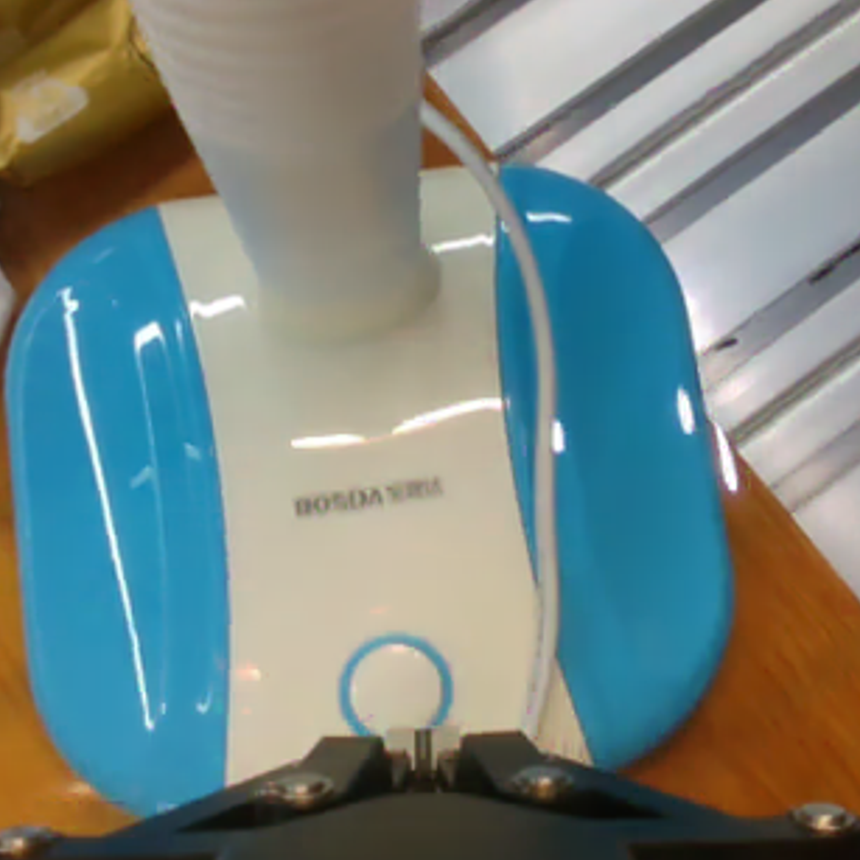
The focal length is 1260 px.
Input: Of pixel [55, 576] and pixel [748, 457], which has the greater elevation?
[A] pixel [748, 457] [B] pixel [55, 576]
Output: B
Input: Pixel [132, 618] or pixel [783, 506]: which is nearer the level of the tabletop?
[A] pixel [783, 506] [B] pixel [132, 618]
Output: A
